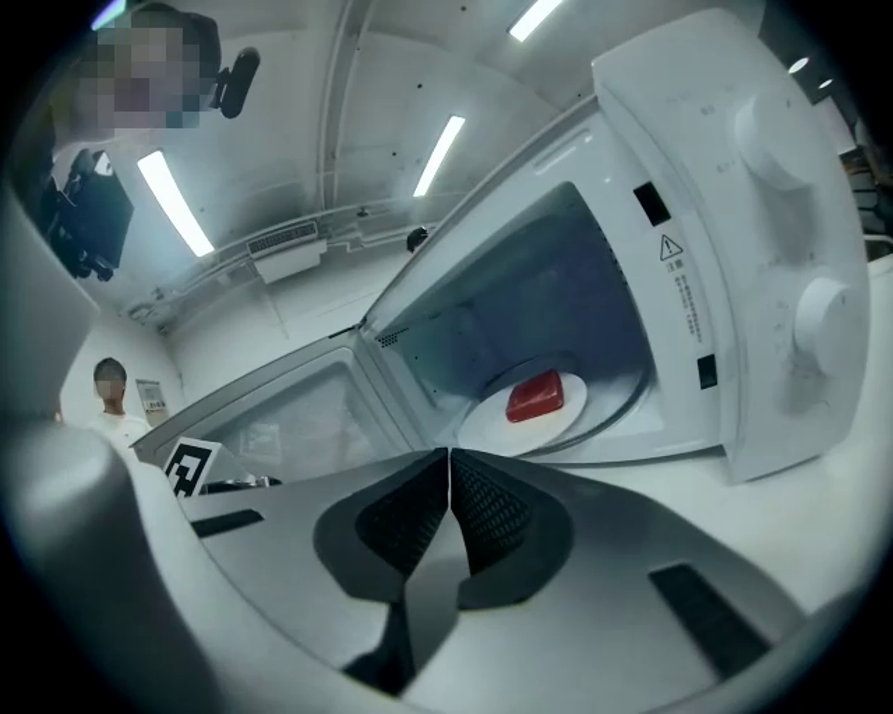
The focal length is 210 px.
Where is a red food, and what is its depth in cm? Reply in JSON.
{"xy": [537, 398], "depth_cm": 19.9}
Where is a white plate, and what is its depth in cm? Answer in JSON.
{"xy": [489, 423], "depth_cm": 24.3}
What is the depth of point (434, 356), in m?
0.369
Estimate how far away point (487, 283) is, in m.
0.397
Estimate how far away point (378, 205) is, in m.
2.873
